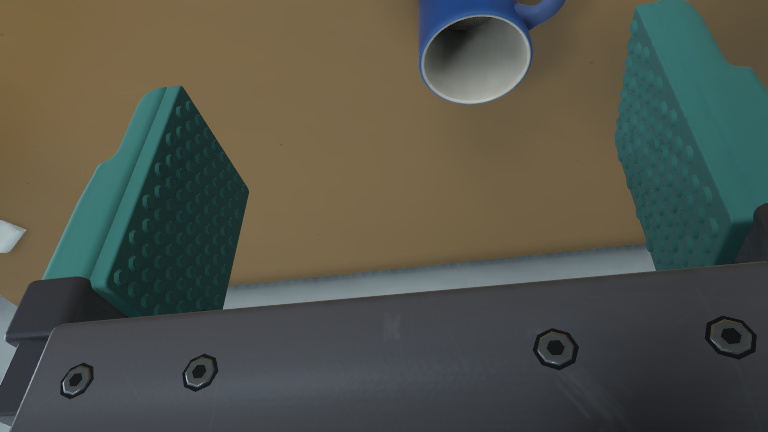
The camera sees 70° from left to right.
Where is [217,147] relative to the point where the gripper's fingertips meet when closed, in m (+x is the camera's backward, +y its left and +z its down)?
(-0.006, 0.046, 0.007)

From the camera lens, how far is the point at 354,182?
64.1 cm

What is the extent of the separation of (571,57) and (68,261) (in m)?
0.489

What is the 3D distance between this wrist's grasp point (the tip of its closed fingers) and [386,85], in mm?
412

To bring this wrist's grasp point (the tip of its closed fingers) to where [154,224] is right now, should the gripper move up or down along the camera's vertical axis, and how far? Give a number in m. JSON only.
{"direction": "down", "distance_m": 0.025}

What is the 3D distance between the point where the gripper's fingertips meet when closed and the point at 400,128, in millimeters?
449

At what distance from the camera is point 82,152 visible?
0.603m

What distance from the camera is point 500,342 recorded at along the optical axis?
0.063 metres

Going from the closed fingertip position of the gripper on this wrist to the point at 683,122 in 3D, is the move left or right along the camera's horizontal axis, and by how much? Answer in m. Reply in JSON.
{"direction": "right", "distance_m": 0.042}

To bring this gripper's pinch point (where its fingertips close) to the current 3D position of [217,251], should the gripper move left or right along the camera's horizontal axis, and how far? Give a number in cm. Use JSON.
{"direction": "left", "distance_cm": 4.5}

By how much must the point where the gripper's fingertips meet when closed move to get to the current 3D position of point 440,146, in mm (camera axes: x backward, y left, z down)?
(-465, -55, -51)

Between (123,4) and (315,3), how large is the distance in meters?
0.161

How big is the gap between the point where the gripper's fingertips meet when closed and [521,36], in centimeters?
30.8

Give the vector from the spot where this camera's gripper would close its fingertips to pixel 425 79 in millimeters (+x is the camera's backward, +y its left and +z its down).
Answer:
(-274, -25, -76)

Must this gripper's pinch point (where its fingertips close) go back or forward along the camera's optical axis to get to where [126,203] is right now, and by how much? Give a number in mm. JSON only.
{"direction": "back", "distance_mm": 26}

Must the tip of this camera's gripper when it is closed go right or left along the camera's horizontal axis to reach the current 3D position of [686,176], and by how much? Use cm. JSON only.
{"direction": "right", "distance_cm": 4.3}

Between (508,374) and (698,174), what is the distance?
0.047 metres

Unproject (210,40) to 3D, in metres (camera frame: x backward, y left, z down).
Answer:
(-0.489, 0.154, -0.155)

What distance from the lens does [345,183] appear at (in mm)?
643

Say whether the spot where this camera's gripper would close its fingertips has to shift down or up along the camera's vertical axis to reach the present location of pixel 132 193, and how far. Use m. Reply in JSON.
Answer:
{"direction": "down", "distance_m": 0.020}
